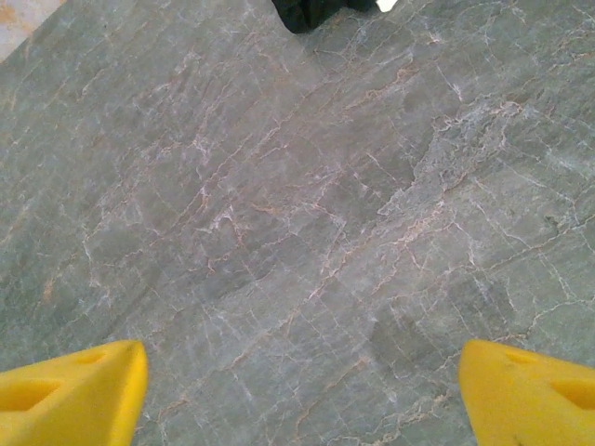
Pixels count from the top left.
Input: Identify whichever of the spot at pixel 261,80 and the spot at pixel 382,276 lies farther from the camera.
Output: the spot at pixel 261,80
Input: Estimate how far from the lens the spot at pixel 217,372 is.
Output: 24.5 cm
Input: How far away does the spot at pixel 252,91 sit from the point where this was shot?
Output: 28.1 cm
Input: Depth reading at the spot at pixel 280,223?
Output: 24.7 cm
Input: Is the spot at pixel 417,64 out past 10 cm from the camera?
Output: yes
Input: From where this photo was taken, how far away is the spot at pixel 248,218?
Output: 25.8 cm
